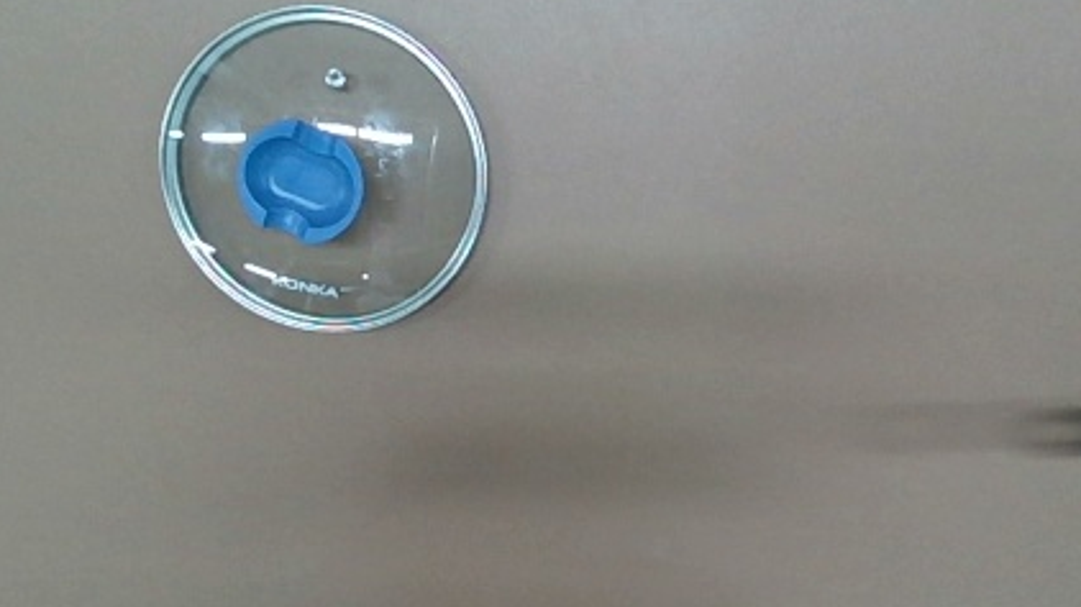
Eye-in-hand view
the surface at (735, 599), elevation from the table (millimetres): 0
